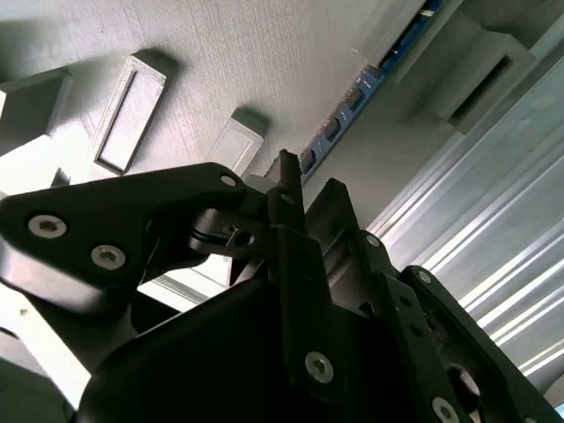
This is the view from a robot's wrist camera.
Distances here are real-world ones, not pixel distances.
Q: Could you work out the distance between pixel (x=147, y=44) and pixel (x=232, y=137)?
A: approx. 5.2 cm
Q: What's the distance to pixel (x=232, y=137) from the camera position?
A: approx. 16.4 cm
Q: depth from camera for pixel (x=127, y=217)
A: approx. 8.3 cm
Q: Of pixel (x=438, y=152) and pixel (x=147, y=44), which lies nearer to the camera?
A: pixel (x=147, y=44)
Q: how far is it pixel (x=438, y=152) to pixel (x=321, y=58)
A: approx. 7.3 cm
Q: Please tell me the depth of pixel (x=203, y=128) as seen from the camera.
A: approx. 17.3 cm
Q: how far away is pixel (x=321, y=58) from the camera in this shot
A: approx. 15.7 cm
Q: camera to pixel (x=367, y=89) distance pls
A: approx. 14.5 cm
